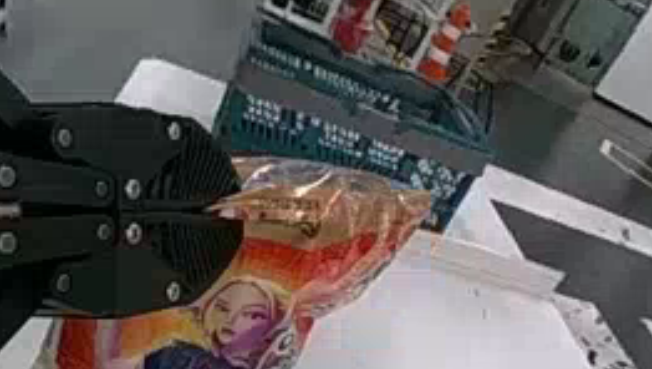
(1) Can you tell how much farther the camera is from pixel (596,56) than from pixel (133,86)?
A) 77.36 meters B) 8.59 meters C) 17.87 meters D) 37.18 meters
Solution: B)
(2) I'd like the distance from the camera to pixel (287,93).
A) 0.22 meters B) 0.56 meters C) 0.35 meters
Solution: B)
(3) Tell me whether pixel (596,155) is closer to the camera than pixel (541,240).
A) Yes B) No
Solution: B)
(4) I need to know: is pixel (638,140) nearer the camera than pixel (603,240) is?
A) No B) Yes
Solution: A)
